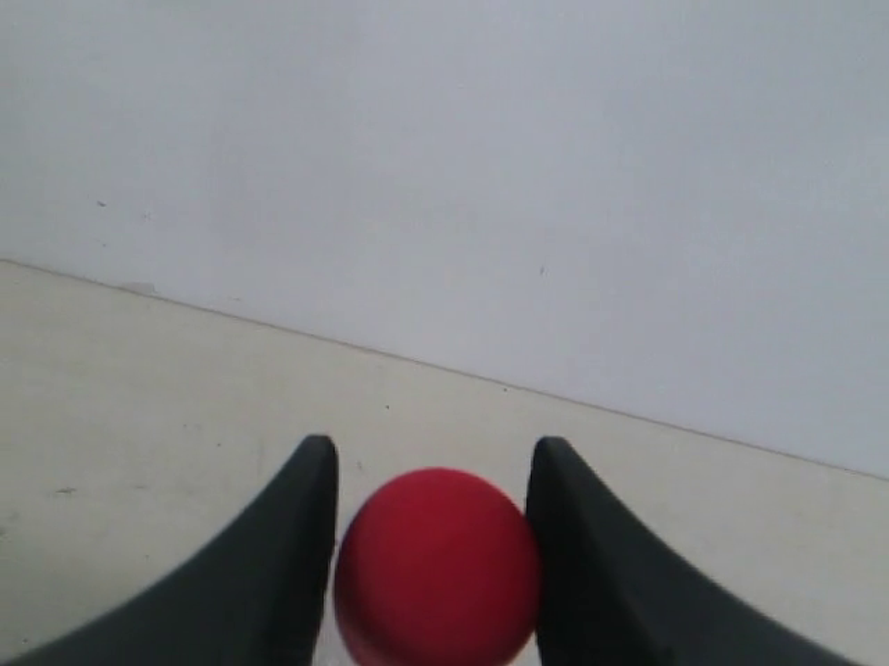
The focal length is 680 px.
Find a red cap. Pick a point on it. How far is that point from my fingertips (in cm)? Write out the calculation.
Where the fingertips would meet: at (439, 488), depth ≈ 12.0 cm
Red cap: at (438, 562), depth ≈ 9.8 cm
Ahead = object depth - fingertip depth = 9.8 - 12.0 = -2.2 cm
Right of the fingertips ≈ 0.0 cm
Down from the fingertips ≈ 0.5 cm
Straight-line distance = √(ahead² + right² + down²) = √((-2.2)² + 0.0² + 0.5²) = 2.3 cm
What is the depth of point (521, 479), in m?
0.372
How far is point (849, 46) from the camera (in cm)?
23.5
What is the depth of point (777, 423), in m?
0.392
